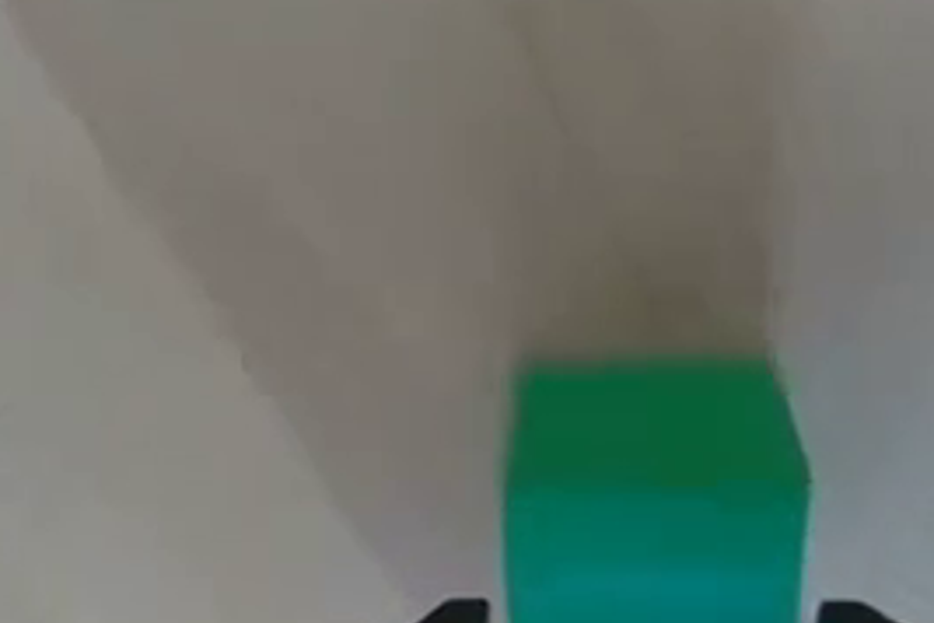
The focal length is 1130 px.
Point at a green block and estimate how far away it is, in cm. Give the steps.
Pixel: (655, 488)
Edges: (505, 539), (802, 539)
Size in pixels = 802 − 505 = 297 px
True size ≈ 2.9 cm
Distance = focal length × true size ÷ size in pixels = 1130 × 2.9 ÷ 297 = 11.0 cm
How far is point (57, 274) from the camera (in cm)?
13.5
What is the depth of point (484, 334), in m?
0.137
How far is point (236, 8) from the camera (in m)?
0.120
